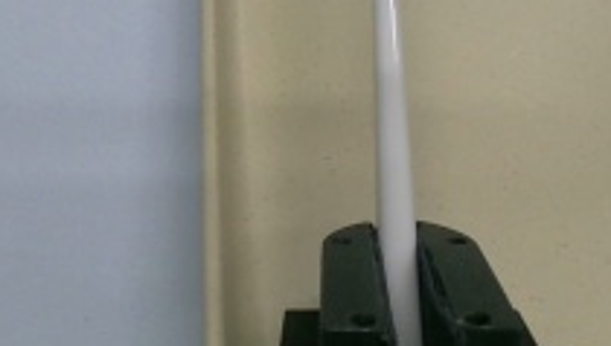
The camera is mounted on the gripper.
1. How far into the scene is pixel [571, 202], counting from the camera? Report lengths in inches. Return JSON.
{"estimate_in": 5.4}
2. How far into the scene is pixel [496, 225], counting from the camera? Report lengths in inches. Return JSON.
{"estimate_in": 5.1}
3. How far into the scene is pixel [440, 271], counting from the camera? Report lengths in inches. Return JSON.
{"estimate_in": 3.3}
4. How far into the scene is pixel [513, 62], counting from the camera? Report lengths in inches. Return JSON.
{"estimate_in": 6.4}
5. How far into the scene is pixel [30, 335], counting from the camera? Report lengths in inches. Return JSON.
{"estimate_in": 4.2}
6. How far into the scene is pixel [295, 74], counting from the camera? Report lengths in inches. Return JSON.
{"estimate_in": 5.9}
